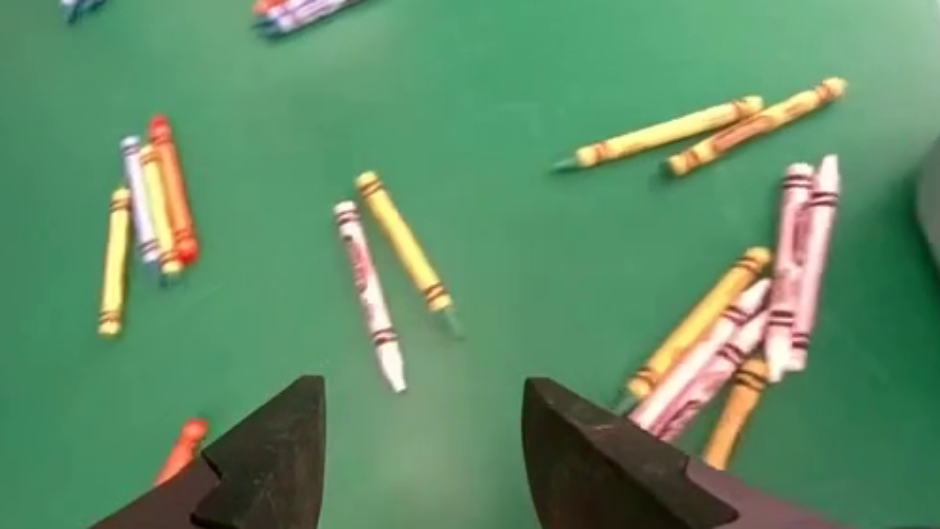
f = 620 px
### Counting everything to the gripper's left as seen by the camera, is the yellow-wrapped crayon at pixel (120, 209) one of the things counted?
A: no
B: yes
B

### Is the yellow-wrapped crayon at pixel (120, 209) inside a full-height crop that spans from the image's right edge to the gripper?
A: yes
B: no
B

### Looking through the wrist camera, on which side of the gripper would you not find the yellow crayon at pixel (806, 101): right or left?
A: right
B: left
B

